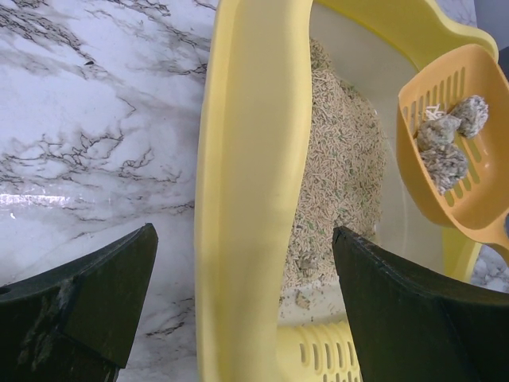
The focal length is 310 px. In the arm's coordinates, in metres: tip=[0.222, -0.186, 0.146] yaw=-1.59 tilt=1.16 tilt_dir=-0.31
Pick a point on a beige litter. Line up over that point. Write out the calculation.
Beige litter: pixel (345, 162)
Going straight down, the gripper lands at: (201, 239)
Gap right in the image ≈ 0.194 m
Gap up in the image ≈ 0.094 m
Image right, in the arm's axes = (cos(yaw), sin(yaw)) = (cos(-1.59), sin(-1.59)) = (-0.019, -1.000)
Image up, in the arm's axes = (-sin(yaw), cos(yaw)) = (1.000, -0.019)
Move = gap right × image right + gap up × image up = 0.194 × (-0.019, -1.000) + 0.094 × (1.000, -0.019) = (0.090, -0.196) m
New position = tip + move = (0.222, -0.186) + (0.090, -0.196) = (0.312, -0.382) m
Distance to move = √(0.090² + (-0.196)²) = 0.216 m
Lined up to begin with (within 0.02 m)? 0.216 ≥ 0.02, so no
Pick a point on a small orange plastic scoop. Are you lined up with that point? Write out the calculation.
Small orange plastic scoop: pixel (474, 207)
Going straight down, the gripper lands at: (201, 239)
Gap right in the image ≈ 0.153 m
Gap up in the image ≈ 0.020 m
Image right, in the arm's axes = (cos(yaw), sin(yaw)) = (cos(-1.59), sin(-1.59)) = (-0.019, -1.000)
Image up, in the arm's axes = (-sin(yaw), cos(yaw)) = (1.000, -0.019)
Move = gap right × image right + gap up × image up = 0.153 × (-0.019, -1.000) + 0.020 × (1.000, -0.019) = (0.017, -0.153) m
New position = tip + move = (0.222, -0.186) + (0.017, -0.153) = (0.239, -0.339) m
Distance to move = √(0.017² + (-0.153)²) = 0.154 m
Lined up (within 0.02 m)? 0.154 ≥ 0.02, so no
